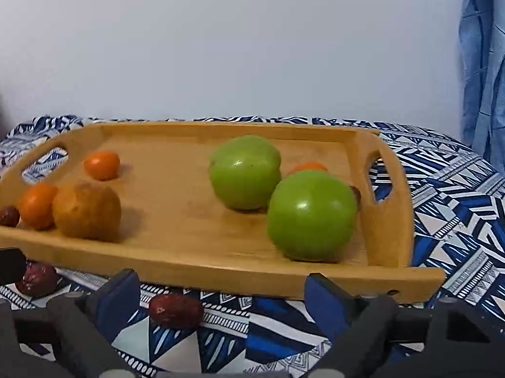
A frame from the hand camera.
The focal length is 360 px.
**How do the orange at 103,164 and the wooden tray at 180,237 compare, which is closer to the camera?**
wooden tray

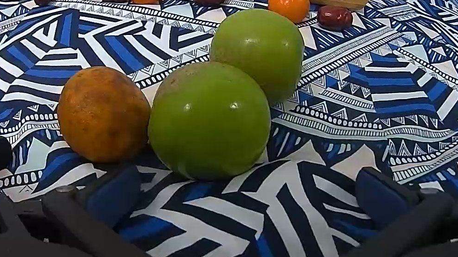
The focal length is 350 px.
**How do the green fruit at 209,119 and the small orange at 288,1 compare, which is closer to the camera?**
green fruit

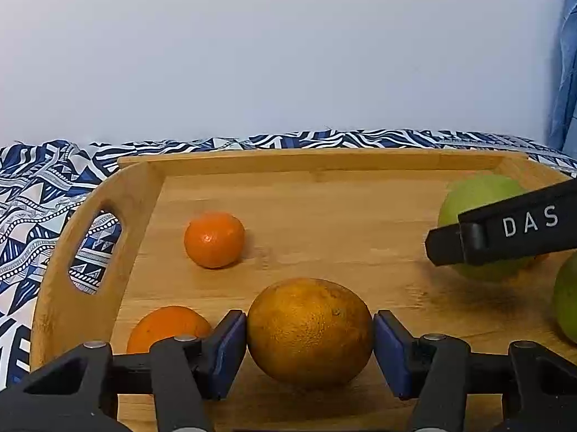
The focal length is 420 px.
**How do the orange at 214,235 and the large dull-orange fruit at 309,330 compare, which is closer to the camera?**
large dull-orange fruit

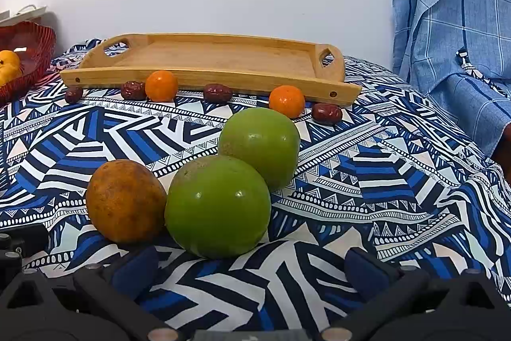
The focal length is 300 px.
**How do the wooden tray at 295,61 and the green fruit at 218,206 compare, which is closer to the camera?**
green fruit

